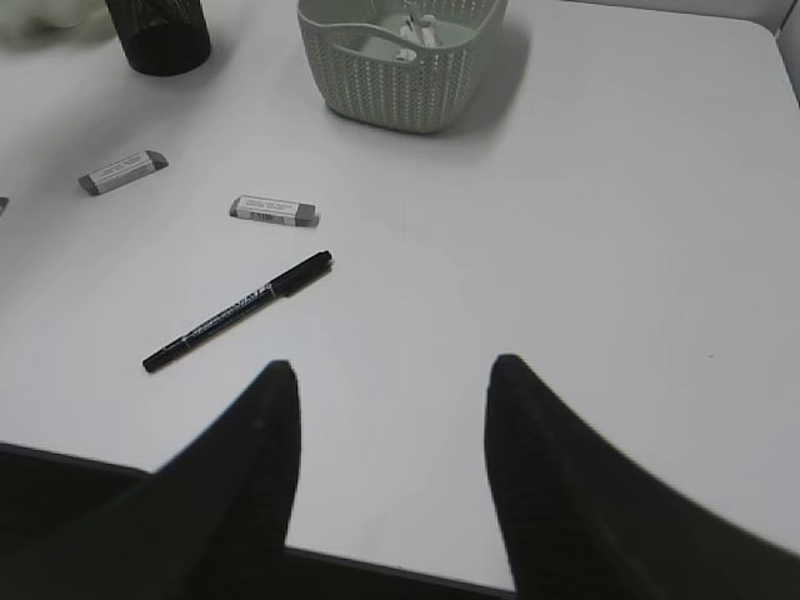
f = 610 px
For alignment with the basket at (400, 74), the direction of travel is right.
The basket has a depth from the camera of 45.9 centimeters.
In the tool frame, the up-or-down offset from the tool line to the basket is 2.1 centimeters up.
